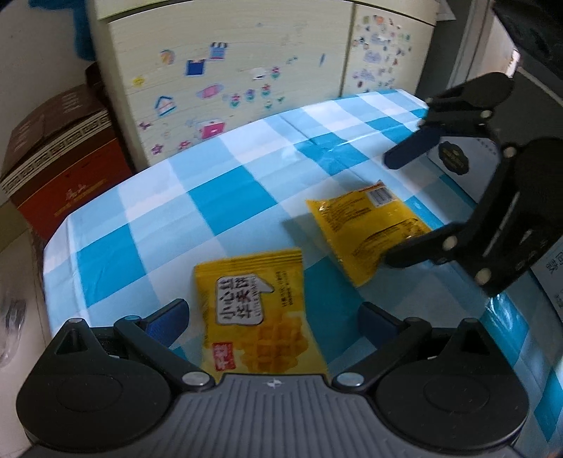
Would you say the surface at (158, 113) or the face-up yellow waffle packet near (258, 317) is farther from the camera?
The surface at (158, 113).
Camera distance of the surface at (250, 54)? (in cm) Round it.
I'd say 20 centimeters.
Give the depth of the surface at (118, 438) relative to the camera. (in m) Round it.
It's about 0.03 meters away.
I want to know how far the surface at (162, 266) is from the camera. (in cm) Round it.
I'd say 17 centimeters.
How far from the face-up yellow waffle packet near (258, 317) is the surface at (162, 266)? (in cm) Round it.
approx 8 centimeters
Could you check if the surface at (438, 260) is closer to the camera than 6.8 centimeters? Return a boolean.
false
